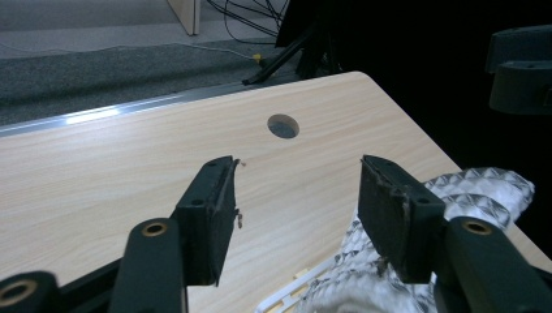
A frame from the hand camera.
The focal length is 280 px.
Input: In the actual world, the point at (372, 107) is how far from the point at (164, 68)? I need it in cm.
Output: 113 cm.
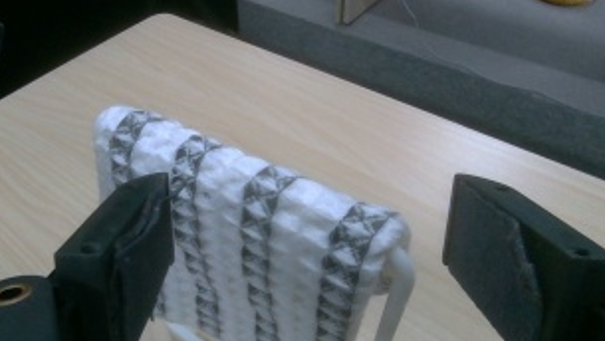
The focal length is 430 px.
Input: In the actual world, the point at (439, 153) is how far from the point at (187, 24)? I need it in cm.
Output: 41 cm.
